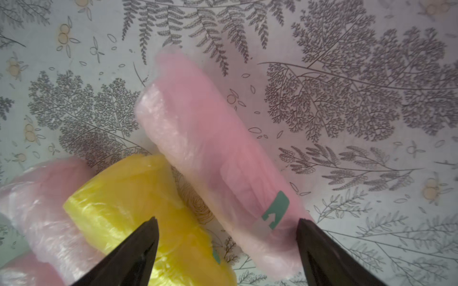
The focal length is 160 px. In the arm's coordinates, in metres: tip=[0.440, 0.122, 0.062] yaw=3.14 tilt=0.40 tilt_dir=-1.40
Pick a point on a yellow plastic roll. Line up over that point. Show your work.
Yellow plastic roll: pixel (138, 197)
Where the gripper would land: (230, 195)
Gap right in the picture ~ -0.064 m
Gap up in the picture ~ 0.011 m
Picture right, in the arm's axes = (cos(yaw), sin(yaw)) = (cos(3.14), sin(3.14)) = (-1.000, 0.002)
Picture up, in the arm's axes = (-sin(yaw), cos(yaw)) = (-0.002, -1.000)
Move = gap right * picture right + gap up * picture up = -0.064 * (-1.000, 0.002) + 0.011 * (-0.002, -1.000) = (0.064, -0.011) m
New position = tip + move = (0.440, 0.122) + (0.064, -0.011) = (0.504, 0.111) m
Distance to move = sqrt(0.064**2 + (-0.011)**2) = 0.065 m
Lined up already (within 0.02 m)? 0.065 >= 0.02, so no
